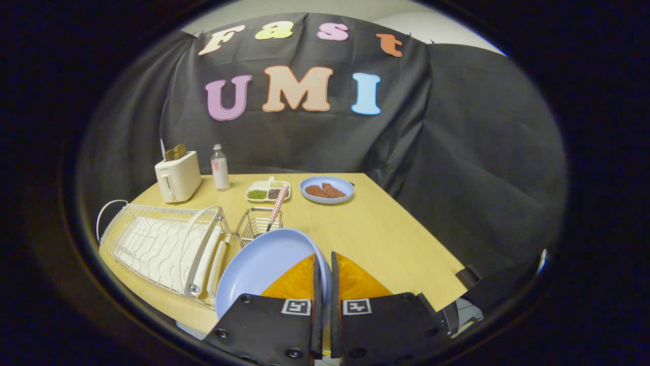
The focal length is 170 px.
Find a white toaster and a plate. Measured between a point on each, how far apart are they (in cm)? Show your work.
White toaster: at (186, 178), depth ≈ 46.8 cm
Plate: at (339, 183), depth ≈ 68.5 cm
Gap across the image ≈ 59.5 cm
Depth gap = 68.5 − 46.8 = 21.7 cm
Straight-line distance = √(gap across the image² + depth gap²) = √(59.5² + 21.7²) = 63.3 cm
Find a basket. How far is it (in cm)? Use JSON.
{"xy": [254, 222], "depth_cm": 43.4}
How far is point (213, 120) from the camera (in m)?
0.716
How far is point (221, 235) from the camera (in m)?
0.355
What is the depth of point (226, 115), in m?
0.720
